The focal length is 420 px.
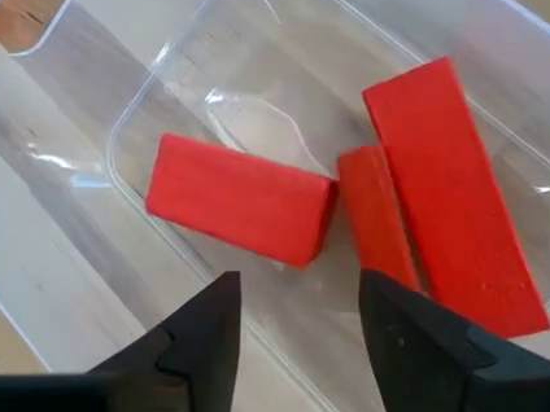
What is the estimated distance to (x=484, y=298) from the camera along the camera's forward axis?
128 mm

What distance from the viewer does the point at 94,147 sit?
0.632 ft

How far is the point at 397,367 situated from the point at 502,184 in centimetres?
9.2

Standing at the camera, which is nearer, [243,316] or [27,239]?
[243,316]

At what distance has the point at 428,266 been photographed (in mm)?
133

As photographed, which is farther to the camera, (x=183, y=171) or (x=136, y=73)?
(x=136, y=73)

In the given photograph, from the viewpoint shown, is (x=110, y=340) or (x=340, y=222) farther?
(x=110, y=340)

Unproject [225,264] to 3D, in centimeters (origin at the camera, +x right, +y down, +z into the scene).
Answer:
(-2.1, 2.5, 17.4)

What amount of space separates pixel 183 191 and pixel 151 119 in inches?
2.27

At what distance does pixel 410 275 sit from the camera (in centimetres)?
12.8

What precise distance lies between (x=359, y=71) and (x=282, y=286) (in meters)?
0.088

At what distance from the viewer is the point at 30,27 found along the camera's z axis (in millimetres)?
204

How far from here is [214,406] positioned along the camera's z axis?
2.91 inches

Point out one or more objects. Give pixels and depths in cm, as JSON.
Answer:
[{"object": "long bar", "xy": [454, 194], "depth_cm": 13.1}]

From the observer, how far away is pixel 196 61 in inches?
7.00

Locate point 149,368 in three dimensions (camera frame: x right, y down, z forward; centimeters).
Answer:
(-1.8, 2.3, 5.8)

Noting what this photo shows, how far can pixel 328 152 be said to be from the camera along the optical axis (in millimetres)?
162

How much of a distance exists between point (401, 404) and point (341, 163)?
0.075 metres
